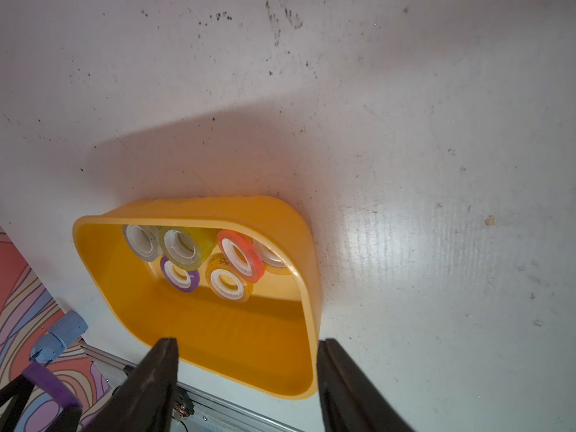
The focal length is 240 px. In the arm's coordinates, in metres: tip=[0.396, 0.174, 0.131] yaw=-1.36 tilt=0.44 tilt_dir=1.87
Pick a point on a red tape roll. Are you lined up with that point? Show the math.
Red tape roll: at (233, 243)
Spot straight below the gripper: (299, 261)
Gap right in the picture ≈ -0.068 m
Gap up in the picture ≈ -0.031 m (measured in the arm's xy plane; from this camera angle, the point appears above the landing spot)
Picture right, in the arm's axes = (cos(yaw), sin(yaw)) = (cos(-1.36), sin(-1.36)) = (0.209, -0.978)
Picture up, in the arm's axes = (-sin(yaw), cos(yaw)) = (0.978, 0.209)
Move = gap right × picture right + gap up × picture up = -0.068 × (0.209, -0.978) + (-0.031) × (0.978, 0.209) = (-0.045, 0.060) m
Target = tip + move = (0.396, 0.174) + (-0.045, 0.060) = (0.351, 0.234) m
Distance to move = √((-0.045)² + 0.060²) = 0.075 m
Lined up (within 0.02 m)? 0.075 ≥ 0.02, so no
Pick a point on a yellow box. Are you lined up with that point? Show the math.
Yellow box: at (252, 341)
Spot straight below the gripper: (299, 261)
Gap right in the picture ≈ -0.048 m
Gap up in the picture ≈ -0.140 m
Picture right, in the arm's axes = (cos(yaw), sin(yaw)) = (cos(-1.36), sin(-1.36)) = (0.209, -0.978)
Picture up, in the arm's axes = (-sin(yaw), cos(yaw)) = (0.978, 0.209)
Move = gap right × picture right + gap up × picture up = -0.048 × (0.209, -0.978) + (-0.140) × (0.978, 0.209) = (-0.147, 0.018) m
Target = tip + move = (0.396, 0.174) + (-0.147, 0.018) = (0.249, 0.192) m
Distance to move = √((-0.147)² + 0.018²) = 0.148 m
Lined up (within 0.02 m)? 0.148 ≥ 0.02, so no
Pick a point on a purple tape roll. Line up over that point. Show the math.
Purple tape roll: at (185, 284)
Spot straight below the gripper: (299, 261)
Gap right in the picture ≈ -0.150 m
Gap up in the picture ≈ -0.124 m
Picture right, in the arm's axes = (cos(yaw), sin(yaw)) = (cos(-1.36), sin(-1.36)) = (0.209, -0.978)
Picture up, in the arm's axes = (-sin(yaw), cos(yaw)) = (0.978, 0.209)
Move = gap right × picture right + gap up × picture up = -0.150 × (0.209, -0.978) + (-0.124) × (0.978, 0.209) = (-0.153, 0.121) m
Target = tip + move = (0.396, 0.174) + (-0.153, 0.121) = (0.243, 0.295) m
Distance to move = √((-0.153)² + 0.121²) = 0.195 m
Lined up to begin with (within 0.02 m)? 0.195 ≥ 0.02, so no
